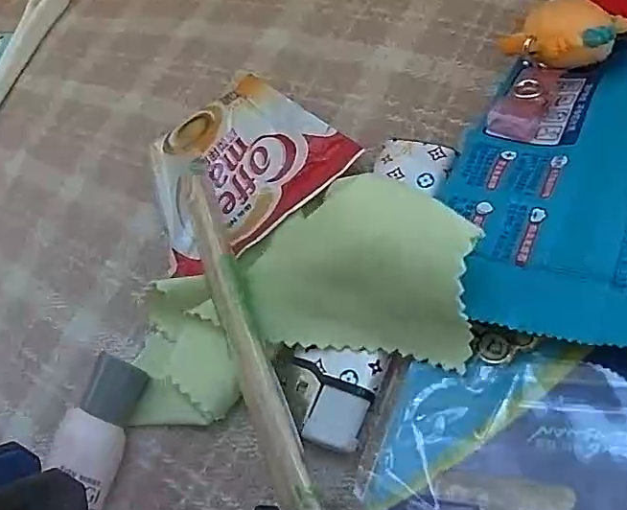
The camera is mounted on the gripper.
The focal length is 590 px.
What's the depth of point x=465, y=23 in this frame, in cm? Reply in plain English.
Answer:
The z-distance from the camera to point x=465, y=23 is 18.2 cm.
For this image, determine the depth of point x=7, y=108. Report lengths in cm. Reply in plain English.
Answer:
Point x=7, y=108 has a depth from the camera of 26.2 cm.
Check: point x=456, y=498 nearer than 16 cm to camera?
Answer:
Yes
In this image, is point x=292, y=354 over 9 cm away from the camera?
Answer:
Yes
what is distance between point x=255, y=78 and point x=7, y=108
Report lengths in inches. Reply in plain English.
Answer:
Measured point to point, point x=255, y=78 and point x=7, y=108 are 6.0 in apart.
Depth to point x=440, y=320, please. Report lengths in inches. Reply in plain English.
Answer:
Point x=440, y=320 sits 4.6 in from the camera.
